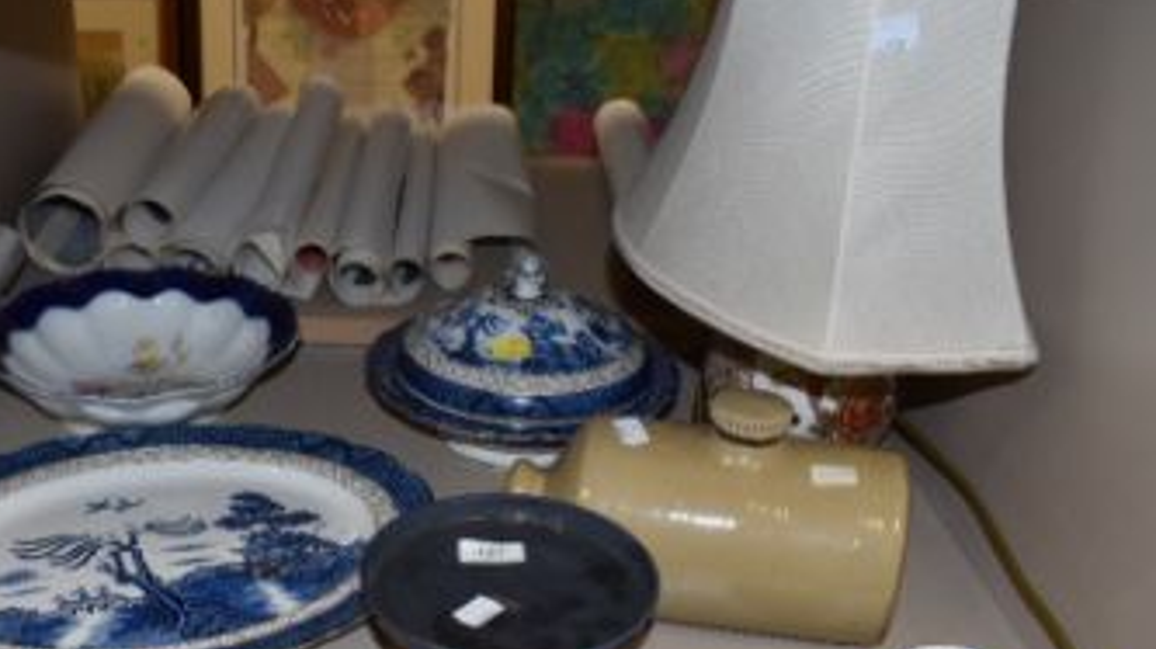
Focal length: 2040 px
The real-world distance between the cream stoneware jug @ x=748, y=518 and the blue and white plate @ x=133, y=553 is approximately 1.4 ft.
The longest side of the cream stoneware jug is approximately 0.8 ft.
